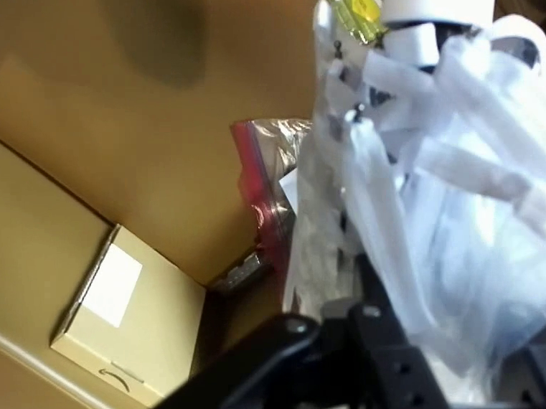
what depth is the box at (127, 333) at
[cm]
roughly 62.4cm

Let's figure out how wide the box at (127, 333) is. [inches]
roughly 6.5in

